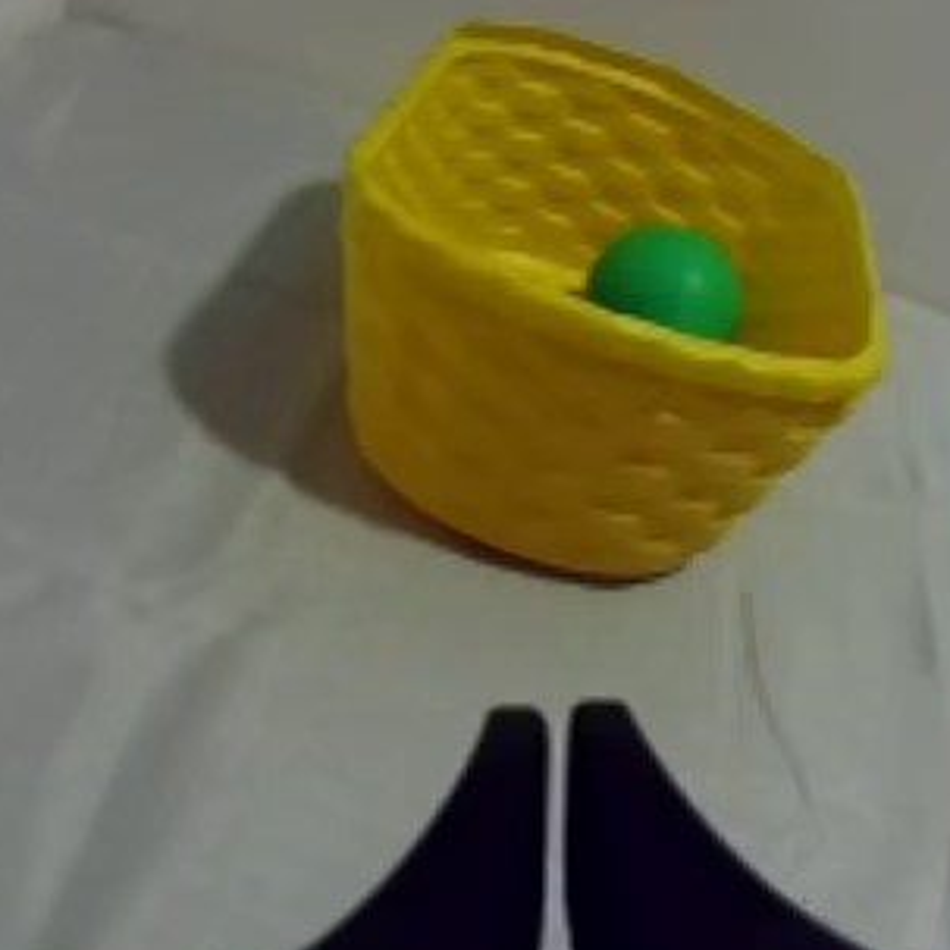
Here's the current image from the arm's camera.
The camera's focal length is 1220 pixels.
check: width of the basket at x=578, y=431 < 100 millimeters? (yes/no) No.
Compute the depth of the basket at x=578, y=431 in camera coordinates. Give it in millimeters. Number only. 374
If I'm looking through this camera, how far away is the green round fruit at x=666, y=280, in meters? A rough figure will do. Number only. 0.48
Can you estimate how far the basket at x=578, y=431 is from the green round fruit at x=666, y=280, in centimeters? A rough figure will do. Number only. 13
